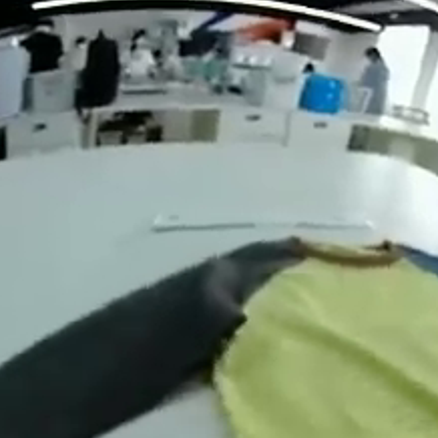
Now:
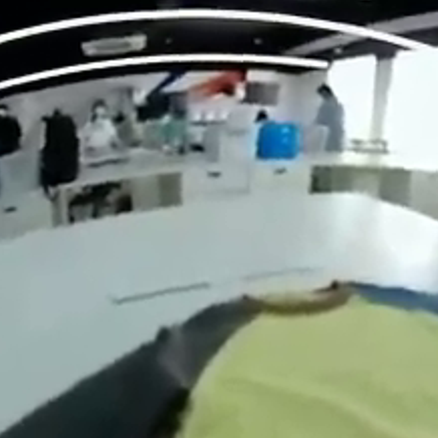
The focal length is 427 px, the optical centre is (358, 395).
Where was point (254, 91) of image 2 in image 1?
[303, 42]
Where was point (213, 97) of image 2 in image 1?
[259, 42]
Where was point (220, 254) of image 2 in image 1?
[263, 194]
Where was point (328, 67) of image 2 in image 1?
[380, 31]
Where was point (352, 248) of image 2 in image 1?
[396, 212]
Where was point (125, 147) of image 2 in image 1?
[163, 79]
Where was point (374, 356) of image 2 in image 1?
[420, 320]
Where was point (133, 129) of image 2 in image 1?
[173, 63]
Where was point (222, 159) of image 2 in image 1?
[264, 104]
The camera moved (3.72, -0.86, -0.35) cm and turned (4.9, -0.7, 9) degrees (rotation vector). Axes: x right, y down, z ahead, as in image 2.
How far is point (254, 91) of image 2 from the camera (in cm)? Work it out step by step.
Same point in image 1: (303, 42)
Lens distortion: too large to triangulate
Estimated depth ≈ 498.2 cm
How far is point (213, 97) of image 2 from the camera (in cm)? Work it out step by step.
Same point in image 1: (259, 42)
Lens distortion: too large to triangulate
Estimated depth ≈ 478.9 cm
